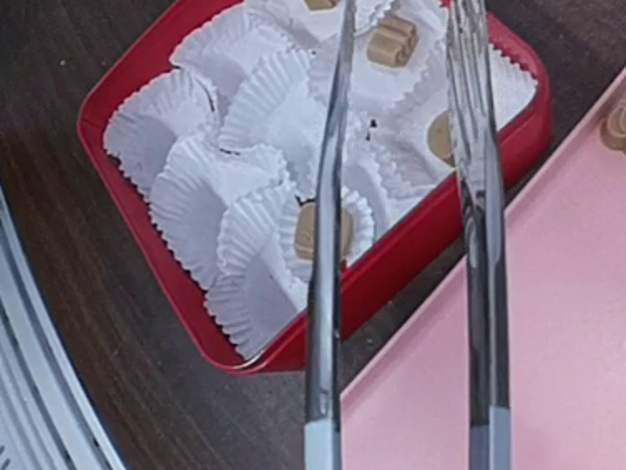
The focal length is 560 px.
Query: what depth is point (118, 301) at
Result: Point (118, 301) sits about 0.332 meters away.
Query: Report the depth value at point (196, 72).
Result: 0.305 meters.
Query: does point (535, 349) exceed 0.37 meters in distance from the camera
Write 1 for yes and 0 for no.
Result: 0
Query: Please report the distance between the lens and point (53, 356).
Result: Maybe 0.350 meters.
Query: Guess how far point (480, 424) is from the lens.
Result: Maybe 0.078 meters.
Query: Give me the depth of point (289, 364).
Result: Its depth is about 0.247 meters.
Query: Could you tell me how far apart point (53, 356) and point (118, 301) really are?
Result: It's about 0.072 meters.
Query: how far away is point (555, 372) from the camera in this shot
Result: I'd say 0.223 meters.
